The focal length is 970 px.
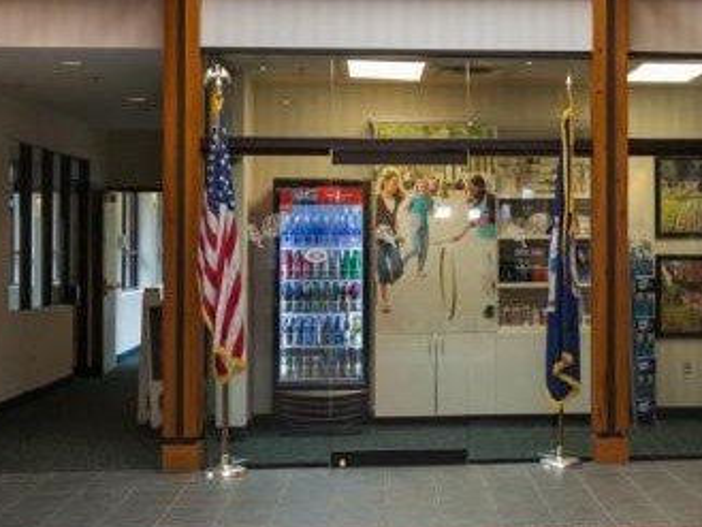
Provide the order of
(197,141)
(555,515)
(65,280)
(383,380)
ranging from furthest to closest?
1. (65,280)
2. (383,380)
3. (197,141)
4. (555,515)

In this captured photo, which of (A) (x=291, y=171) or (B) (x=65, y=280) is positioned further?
(B) (x=65, y=280)

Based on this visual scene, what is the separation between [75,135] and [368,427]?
536 centimetres

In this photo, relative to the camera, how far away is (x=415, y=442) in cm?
740

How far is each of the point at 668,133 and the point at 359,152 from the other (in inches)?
97.2

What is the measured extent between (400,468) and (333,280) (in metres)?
1.83

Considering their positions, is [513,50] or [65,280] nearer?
[513,50]

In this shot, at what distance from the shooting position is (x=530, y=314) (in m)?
8.09

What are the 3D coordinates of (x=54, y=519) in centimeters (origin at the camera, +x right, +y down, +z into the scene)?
(-167, 145, 576)

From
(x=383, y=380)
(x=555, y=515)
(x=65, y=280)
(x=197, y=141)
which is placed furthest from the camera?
(x=65, y=280)

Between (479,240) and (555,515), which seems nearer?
(555,515)

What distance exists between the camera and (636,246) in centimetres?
823

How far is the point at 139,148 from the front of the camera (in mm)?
12209

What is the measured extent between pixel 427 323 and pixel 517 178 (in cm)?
141

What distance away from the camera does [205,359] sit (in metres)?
7.06

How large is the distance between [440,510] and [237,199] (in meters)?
3.06

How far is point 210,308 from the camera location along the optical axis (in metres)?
6.73

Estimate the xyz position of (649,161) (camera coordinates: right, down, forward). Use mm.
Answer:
(2561, -878, 8133)

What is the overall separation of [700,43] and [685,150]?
2.57 feet

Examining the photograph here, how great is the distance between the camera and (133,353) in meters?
14.2

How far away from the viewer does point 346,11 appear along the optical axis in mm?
6830

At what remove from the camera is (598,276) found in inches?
264

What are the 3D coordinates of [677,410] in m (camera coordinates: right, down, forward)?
(2.80, 1.27, 8.17)
